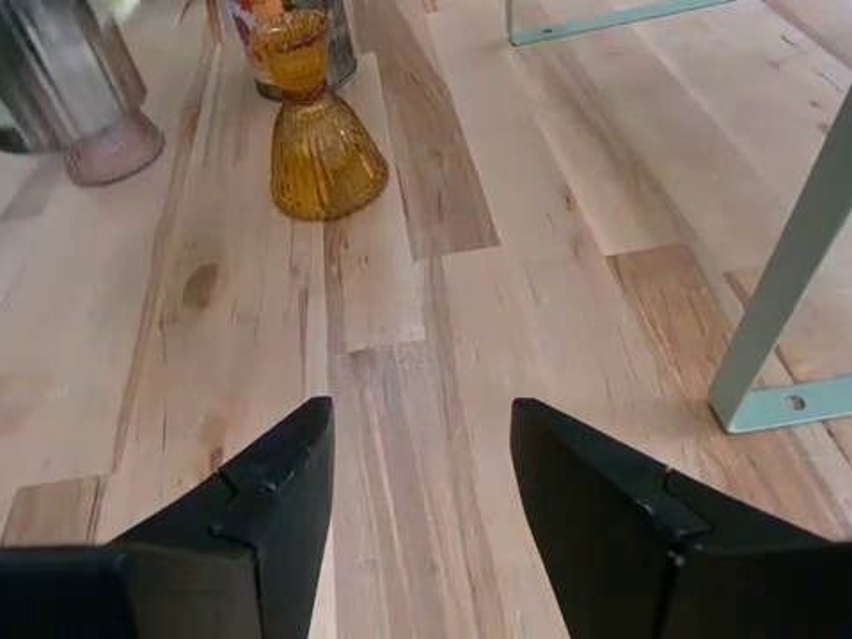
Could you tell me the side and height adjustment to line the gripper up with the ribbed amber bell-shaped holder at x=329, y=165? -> Left by 3.8 cm, then up by 2.7 cm
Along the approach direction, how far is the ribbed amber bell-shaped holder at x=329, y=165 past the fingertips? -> 22.1 cm
